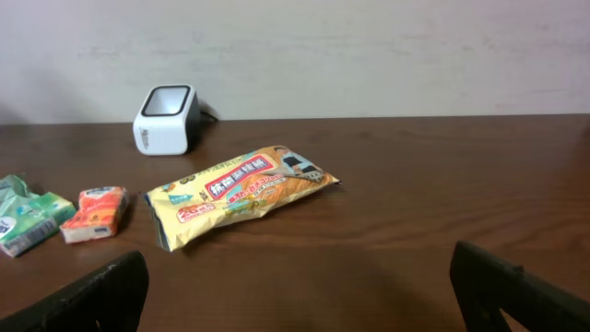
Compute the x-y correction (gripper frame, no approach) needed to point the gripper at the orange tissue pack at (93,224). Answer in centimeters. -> 22.0 cm left / 12.4 cm down.
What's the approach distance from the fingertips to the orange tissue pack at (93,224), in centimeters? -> 19.6 cm.
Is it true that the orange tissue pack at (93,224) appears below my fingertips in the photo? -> No.
